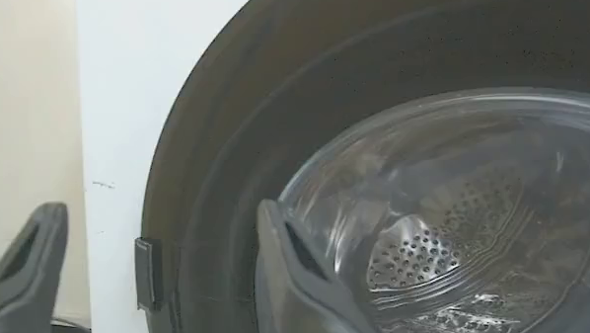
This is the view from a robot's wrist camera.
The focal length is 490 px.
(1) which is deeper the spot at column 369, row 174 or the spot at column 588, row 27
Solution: The spot at column 369, row 174.
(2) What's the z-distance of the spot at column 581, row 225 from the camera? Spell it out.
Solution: Forty-five centimetres.
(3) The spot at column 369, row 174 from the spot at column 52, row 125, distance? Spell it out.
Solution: Seventy-one centimetres.
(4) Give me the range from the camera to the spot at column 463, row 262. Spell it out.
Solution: Forty-seven centimetres.
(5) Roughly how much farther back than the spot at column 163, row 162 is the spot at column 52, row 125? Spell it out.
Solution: Fifty-three centimetres.
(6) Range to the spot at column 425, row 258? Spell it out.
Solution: Forty-six centimetres.
